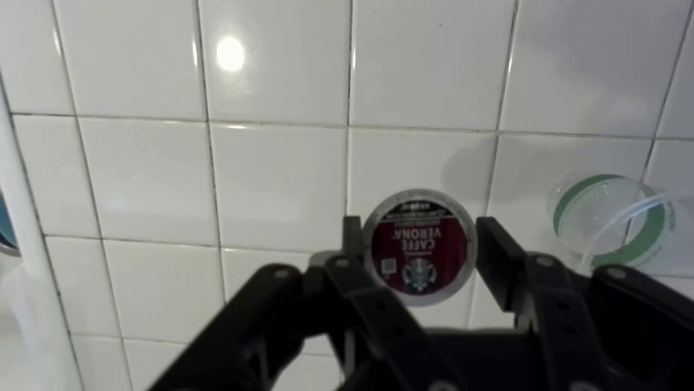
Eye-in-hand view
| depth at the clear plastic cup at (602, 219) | 0.282 m. |
